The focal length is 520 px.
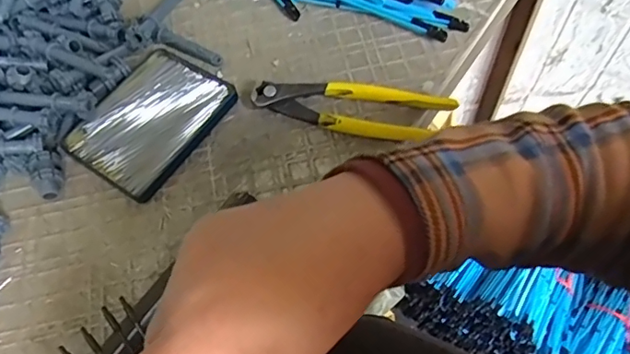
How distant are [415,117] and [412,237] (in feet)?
0.81

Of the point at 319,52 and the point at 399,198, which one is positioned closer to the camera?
the point at 399,198

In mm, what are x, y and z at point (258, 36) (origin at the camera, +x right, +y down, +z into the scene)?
(-53, -130, 490)

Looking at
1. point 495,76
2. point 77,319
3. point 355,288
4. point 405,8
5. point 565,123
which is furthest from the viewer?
point 495,76

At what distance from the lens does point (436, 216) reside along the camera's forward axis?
8.18 inches

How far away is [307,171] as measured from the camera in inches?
16.31

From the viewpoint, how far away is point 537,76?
0.87 metres

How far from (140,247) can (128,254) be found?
10mm

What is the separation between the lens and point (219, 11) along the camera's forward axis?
1.672ft

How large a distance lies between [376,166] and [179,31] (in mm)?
340

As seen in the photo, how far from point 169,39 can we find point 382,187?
0.34 meters

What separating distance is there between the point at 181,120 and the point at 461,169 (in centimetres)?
28.4

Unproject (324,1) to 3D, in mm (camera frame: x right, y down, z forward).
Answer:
(9, -161, 488)

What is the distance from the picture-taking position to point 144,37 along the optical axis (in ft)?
1.50

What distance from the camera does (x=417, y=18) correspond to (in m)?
0.46

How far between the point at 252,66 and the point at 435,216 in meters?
0.31

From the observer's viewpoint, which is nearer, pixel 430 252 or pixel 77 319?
pixel 430 252

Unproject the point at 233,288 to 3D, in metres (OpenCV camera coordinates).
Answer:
(-0.030, 0.040, 0.185)

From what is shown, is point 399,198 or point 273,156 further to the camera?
point 273,156

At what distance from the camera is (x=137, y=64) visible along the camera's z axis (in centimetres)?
48.4

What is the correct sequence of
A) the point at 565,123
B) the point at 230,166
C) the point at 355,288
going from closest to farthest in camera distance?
the point at 355,288, the point at 565,123, the point at 230,166

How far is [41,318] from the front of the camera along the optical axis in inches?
14.33

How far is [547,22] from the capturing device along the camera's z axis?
78.7 centimetres
